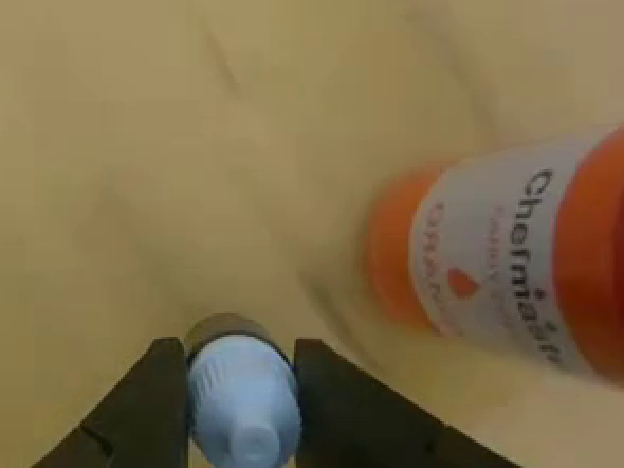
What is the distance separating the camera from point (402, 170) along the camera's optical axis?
143mm

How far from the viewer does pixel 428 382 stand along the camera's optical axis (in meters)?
0.143

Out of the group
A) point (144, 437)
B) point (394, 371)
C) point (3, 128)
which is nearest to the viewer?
point (144, 437)

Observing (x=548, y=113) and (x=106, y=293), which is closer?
(x=106, y=293)

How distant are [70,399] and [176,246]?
0.115 ft

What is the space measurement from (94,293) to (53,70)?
43 millimetres

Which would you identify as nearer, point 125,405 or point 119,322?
point 125,405

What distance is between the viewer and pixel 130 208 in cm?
12.6

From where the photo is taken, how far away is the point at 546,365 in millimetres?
98

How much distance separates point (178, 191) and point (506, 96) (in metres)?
0.070

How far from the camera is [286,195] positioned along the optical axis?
13.5 centimetres

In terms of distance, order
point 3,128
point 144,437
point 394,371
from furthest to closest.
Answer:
1. point 394,371
2. point 3,128
3. point 144,437

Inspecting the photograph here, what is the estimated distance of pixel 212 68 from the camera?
0.131 meters

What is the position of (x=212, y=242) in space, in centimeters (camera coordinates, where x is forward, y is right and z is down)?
(13.1, -1.9, 0.2)

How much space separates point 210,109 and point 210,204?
0.018 meters

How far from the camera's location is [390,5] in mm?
142

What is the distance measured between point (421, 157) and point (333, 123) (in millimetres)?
19

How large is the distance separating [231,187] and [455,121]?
0.047 meters

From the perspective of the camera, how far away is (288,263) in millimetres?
135

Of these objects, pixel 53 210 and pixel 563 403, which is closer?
pixel 53 210

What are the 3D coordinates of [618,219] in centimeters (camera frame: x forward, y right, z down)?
(7.9, 3.1, -0.1)

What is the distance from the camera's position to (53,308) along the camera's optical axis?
12.2 centimetres

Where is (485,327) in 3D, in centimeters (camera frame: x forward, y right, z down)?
(10.4, 2.4, 1.3)
